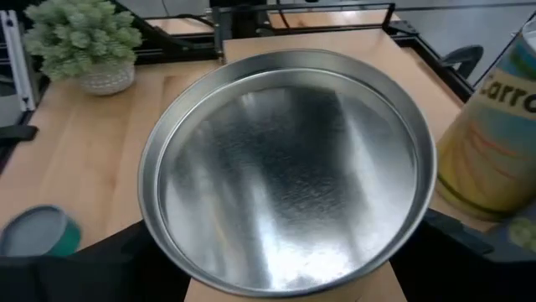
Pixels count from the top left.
What left-right and up-down translation of the end effector aligns it with the can seen at (x=487, y=145), leaving depth alone? A rough figure will do. Use a full sentence. Relative to where the gripper currently aims, the can seen at (x=487, y=145) lies 110mm to the right and 8mm up.
How much more forward travel do the fingers need to be level with the can seen at (x=487, y=145)? A rough figure will do. Use a full sentence. Only counting the approach direction, the can seen at (x=487, y=145) is forward of the fingertip plane by 44mm.
